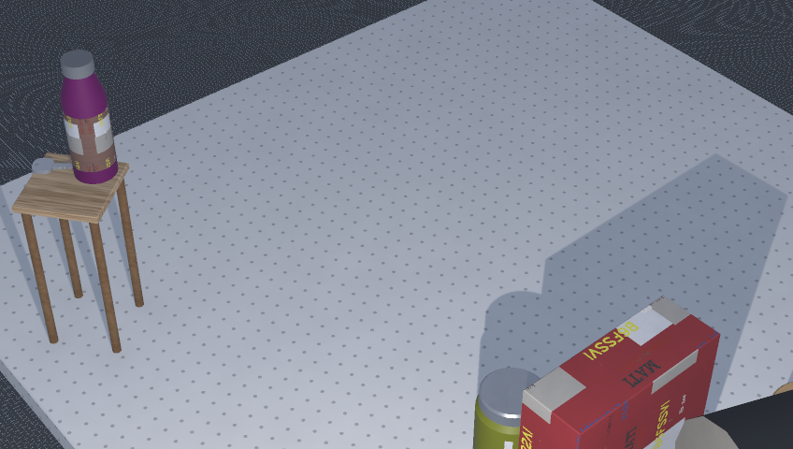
How distant is the key at (x=48, y=166) from the jar at (x=500, y=408)? In metres, please. Just the number.
Answer: 0.52
Estimate depth: the jar at (x=500, y=408). In metres, please. Just the number.
Answer: 1.21
Which of point (x=491, y=405) and point (x=365, y=320) is at the front, depth-wise?
Answer: point (x=491, y=405)
please estimate depth for the key at (x=48, y=166)
In metres, please. Just the number.
Answer: 1.40
